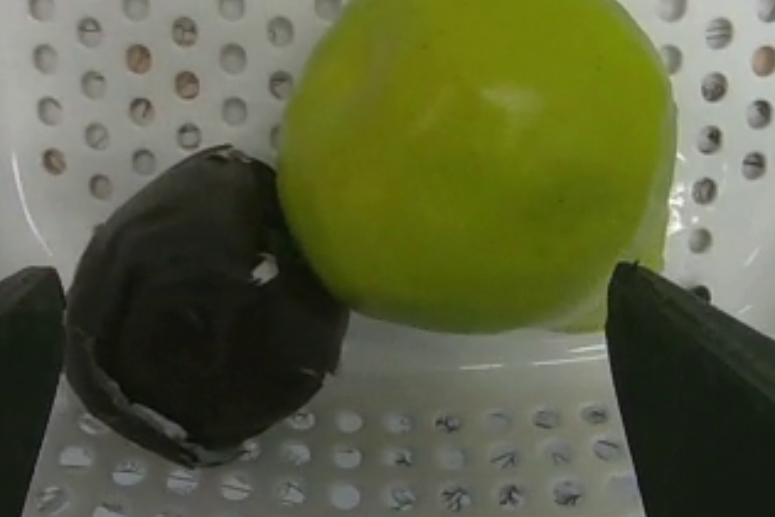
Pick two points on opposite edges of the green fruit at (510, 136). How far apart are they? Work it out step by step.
Physical size ≈ 6.8 cm
Endpoints: (284, 136), (672, 136)
Size in the image = 672 - 284 = 388 px
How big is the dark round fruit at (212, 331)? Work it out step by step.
Physical size ≈ 5.0 cm
Endpoints: (119, 209), (279, 419)
Size in the image = sqrt((279 - 119)^2 + (419 - 209)^2) = 264 px
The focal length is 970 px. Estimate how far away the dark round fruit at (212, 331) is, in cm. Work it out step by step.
Distance = focal length * physical size / size in the image = 970 * 5.0 / 264 = 18.4 cm
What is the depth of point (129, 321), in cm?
17.5
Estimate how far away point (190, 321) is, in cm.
17.5
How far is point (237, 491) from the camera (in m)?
0.200
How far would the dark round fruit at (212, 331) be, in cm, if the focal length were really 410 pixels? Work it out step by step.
Distance = focal length * physical size / size in the image = 410 * 5.0 / 264 = 7.8 cm
